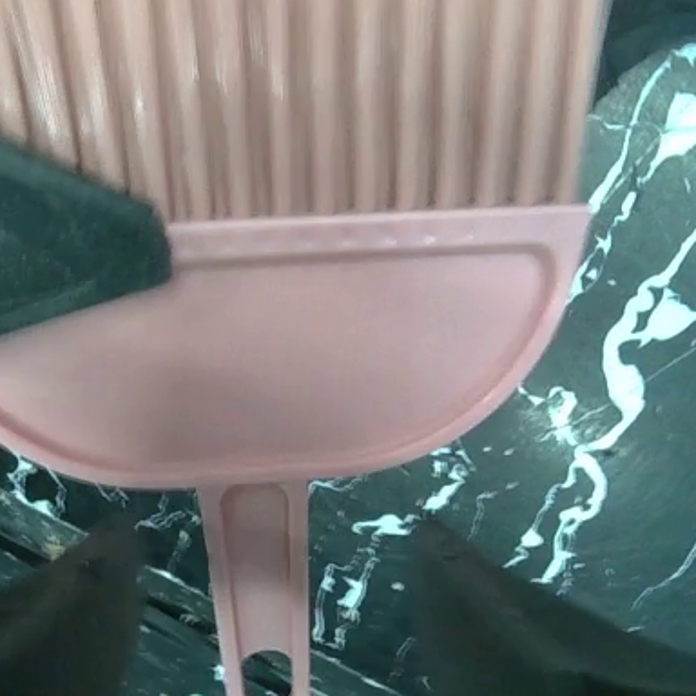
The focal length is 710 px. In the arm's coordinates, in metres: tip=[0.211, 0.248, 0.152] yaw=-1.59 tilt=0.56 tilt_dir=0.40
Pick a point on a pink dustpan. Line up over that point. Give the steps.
Pink dustpan: at (310, 348)
Spot straight below the gripper: (275, 527)
Offset right in the picture: about 0.009 m
Offset up in the picture: about 0.040 m
Picture right, in the arm's axes = (cos(yaw), sin(yaw)) = (cos(-1.59), sin(-1.59)) = (-0.019, -1.000)
Picture up, in the arm's axes = (-sin(yaw), cos(yaw)) = (1.000, -0.019)
Move = offset right * picture right + offset up * picture up = 0.009 * (-0.019, -1.000) + 0.040 * (1.000, -0.019) = (0.040, -0.010) m
Target = tip + move = (0.211, 0.248) + (0.040, -0.010) = (0.251, 0.238) m
Length of the move = sqrt(0.040^2 + (-0.010)^2) = 0.041 m
Already lined up (within 0.02 m)? 0.041 >= 0.02, so no
